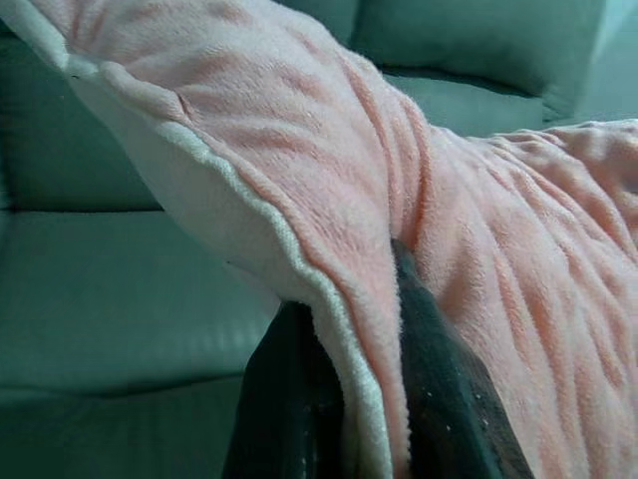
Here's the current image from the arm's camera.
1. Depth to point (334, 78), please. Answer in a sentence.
The range from the camera to point (334, 78) is 4.1 inches.
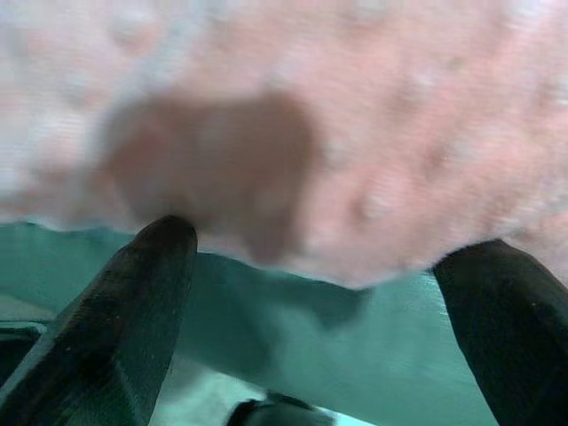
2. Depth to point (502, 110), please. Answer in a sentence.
The range from the camera to point (502, 110) is 2.5 inches.
